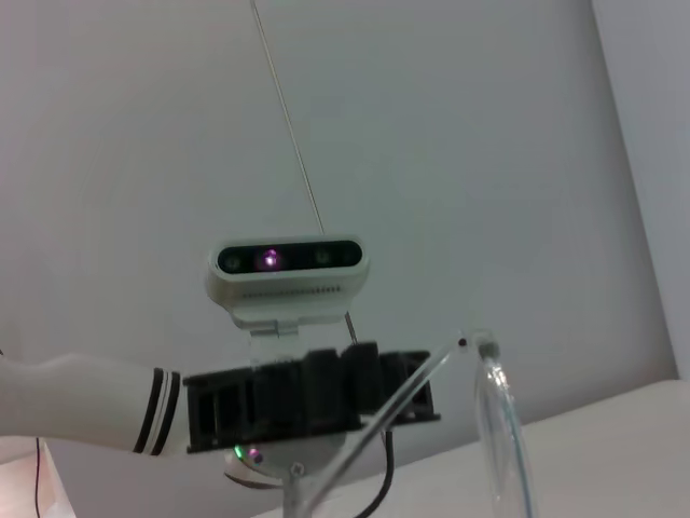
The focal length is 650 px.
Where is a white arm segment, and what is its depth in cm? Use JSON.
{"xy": [99, 401], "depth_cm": 41.3}
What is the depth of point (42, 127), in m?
0.699
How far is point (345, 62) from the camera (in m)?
0.734
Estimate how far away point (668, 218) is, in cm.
75.1
